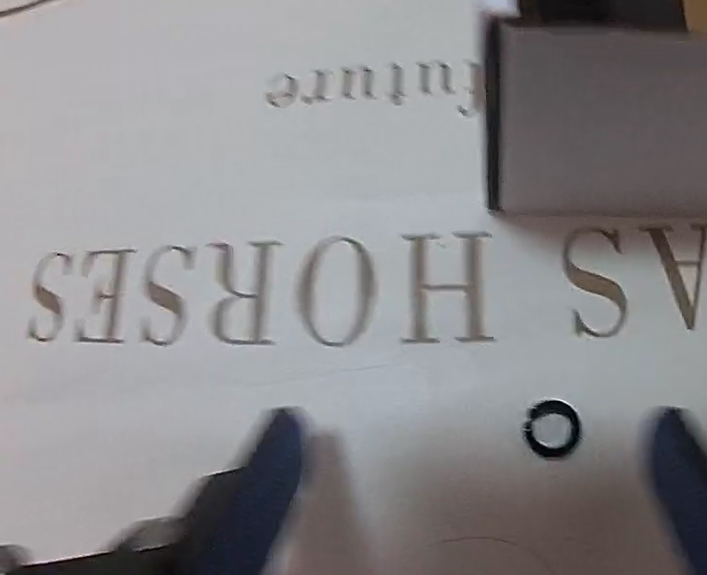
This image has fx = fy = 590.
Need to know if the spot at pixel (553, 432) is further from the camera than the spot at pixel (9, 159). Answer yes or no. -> No
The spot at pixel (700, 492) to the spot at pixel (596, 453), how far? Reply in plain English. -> About 4.5 cm, straight-line.
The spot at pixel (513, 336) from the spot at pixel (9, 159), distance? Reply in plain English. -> Somewhere around 19.3 cm.
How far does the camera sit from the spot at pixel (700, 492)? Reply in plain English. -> The spot at pixel (700, 492) sits about 7.9 cm away.
